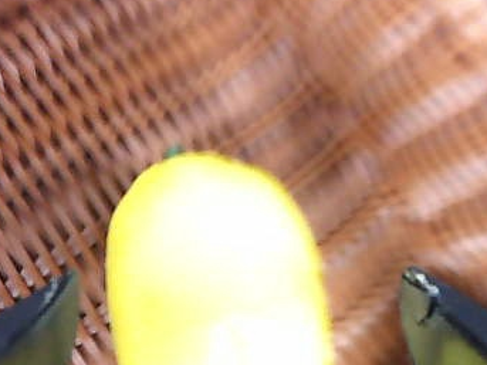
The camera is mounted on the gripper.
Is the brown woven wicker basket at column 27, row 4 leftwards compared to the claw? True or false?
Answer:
true
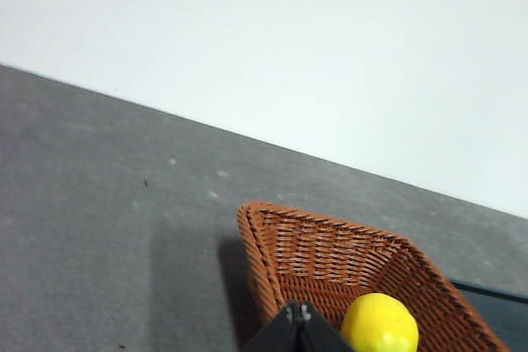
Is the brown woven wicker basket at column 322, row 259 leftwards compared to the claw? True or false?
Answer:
false
